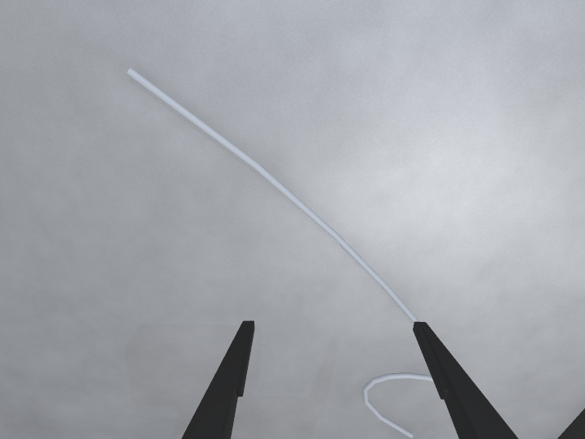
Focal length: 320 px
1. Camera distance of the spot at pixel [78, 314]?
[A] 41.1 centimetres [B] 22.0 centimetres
B
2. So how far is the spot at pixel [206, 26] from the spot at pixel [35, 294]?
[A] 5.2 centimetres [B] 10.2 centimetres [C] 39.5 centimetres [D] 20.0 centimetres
D
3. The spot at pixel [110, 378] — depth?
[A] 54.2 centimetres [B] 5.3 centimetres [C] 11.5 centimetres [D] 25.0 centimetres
D
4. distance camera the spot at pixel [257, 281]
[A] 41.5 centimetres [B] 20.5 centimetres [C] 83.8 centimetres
B
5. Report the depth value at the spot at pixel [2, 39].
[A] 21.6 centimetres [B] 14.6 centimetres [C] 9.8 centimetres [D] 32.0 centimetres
B
